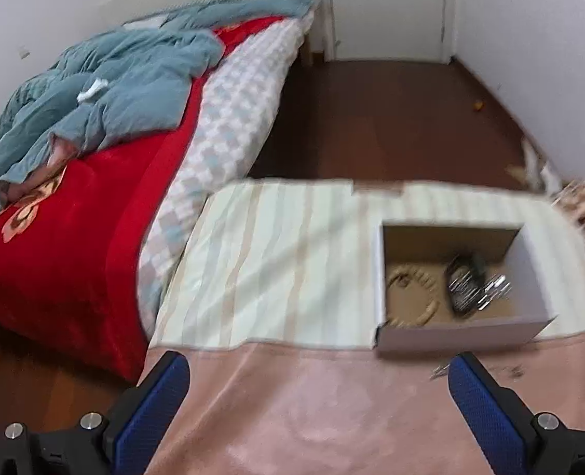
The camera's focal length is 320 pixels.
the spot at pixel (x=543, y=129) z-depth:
1.023 metres
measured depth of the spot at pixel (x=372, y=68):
1.957 metres
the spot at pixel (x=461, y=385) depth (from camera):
0.090 metres
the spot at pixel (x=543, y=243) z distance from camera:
0.356 metres
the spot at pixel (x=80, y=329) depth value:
0.467 metres
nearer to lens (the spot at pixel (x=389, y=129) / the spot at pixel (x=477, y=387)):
the spot at pixel (x=477, y=387)
